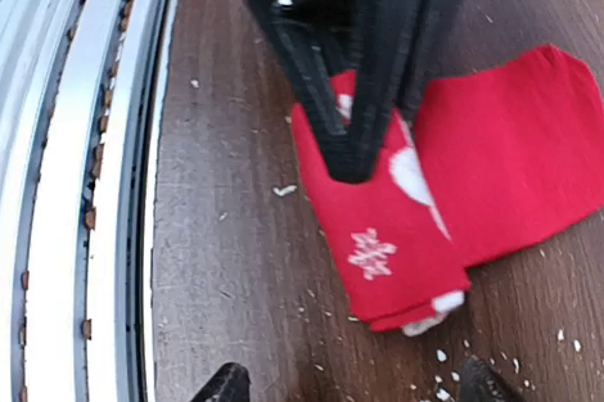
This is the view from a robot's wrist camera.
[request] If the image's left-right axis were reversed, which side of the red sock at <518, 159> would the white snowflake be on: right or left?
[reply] right
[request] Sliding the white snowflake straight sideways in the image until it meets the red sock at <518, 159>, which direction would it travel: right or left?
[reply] right
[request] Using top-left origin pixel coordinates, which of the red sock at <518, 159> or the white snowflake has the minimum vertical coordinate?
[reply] the red sock
